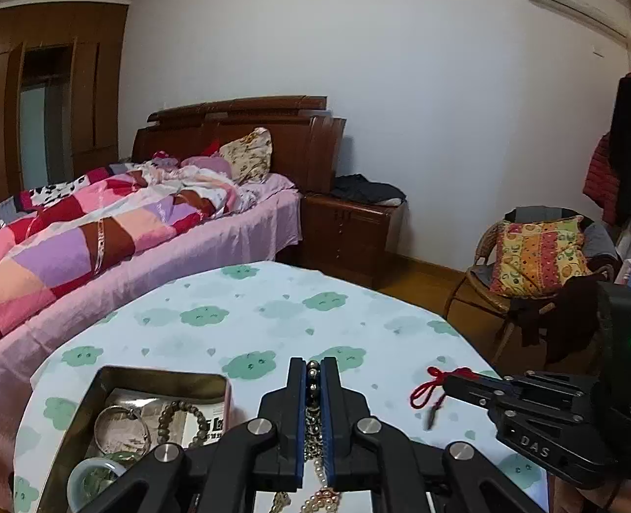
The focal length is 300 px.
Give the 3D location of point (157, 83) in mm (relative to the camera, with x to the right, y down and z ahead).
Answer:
(-1527, -1767, 2336)

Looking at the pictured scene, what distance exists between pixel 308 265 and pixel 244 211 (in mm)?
588

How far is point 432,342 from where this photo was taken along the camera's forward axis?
1.243 ft

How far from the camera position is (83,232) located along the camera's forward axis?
2.515ft

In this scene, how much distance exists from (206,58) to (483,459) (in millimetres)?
2825

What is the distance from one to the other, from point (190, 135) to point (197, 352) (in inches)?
88.01

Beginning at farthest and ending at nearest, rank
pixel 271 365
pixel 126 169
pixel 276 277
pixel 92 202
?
pixel 126 169 → pixel 92 202 → pixel 276 277 → pixel 271 365

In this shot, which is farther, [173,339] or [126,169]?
[126,169]

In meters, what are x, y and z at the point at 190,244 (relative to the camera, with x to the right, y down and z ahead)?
(-0.471, -0.054, 1.073)

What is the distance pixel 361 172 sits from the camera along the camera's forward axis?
1.915 m

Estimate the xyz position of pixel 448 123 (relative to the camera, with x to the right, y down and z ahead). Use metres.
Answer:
(0.798, -0.818, 1.577)

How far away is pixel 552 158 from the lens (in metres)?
1.352

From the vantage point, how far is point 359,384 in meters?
0.320

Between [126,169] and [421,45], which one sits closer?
[421,45]

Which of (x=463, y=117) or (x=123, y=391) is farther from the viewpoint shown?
(x=463, y=117)

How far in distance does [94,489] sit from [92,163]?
3534mm

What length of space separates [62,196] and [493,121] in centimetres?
271.1

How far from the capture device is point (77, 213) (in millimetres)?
900

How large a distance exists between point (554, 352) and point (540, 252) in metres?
0.386

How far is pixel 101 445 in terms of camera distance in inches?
7.60

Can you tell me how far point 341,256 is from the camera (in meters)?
1.730

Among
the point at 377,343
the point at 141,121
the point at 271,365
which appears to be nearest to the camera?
the point at 271,365

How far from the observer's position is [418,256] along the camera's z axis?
6.375ft
